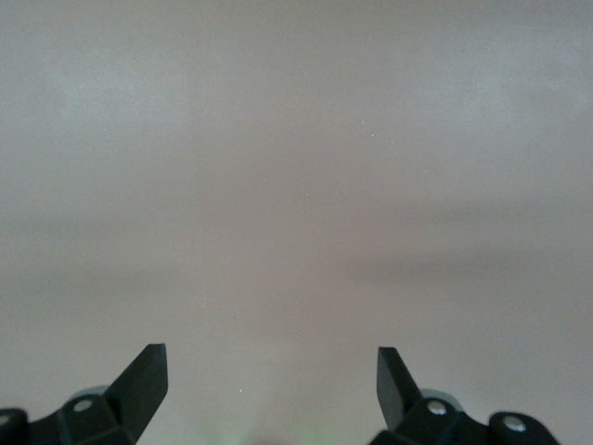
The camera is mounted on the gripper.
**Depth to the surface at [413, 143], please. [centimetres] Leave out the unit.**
52.2

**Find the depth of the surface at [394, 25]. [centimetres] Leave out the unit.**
48.5

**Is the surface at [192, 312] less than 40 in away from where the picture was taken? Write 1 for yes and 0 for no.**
1

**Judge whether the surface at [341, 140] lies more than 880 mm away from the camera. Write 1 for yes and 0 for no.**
0

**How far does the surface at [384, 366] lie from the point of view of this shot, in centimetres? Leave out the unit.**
13.6

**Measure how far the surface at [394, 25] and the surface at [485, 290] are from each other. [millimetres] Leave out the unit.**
426

